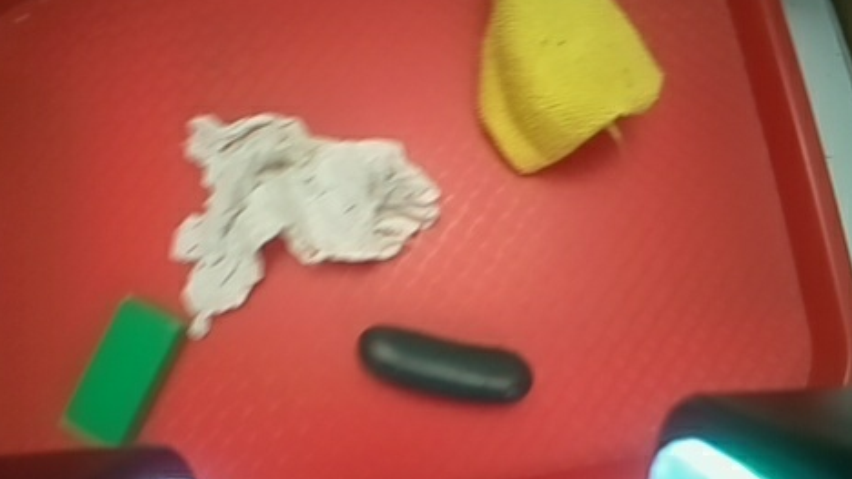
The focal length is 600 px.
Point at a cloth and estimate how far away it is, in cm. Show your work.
Pixel: (343, 201)
Opposite edges: (175, 237), (397, 144)
Span in the image = √((397 - 175)² + (237 - 144)²) = 241 px
True span ≈ 10.8 cm
Depth = focal length · true span / span in the image = 600 · 10.8 / 241 = 26.9 cm
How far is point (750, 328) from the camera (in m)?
0.268
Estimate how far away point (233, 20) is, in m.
0.282
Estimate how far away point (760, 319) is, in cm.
26.8
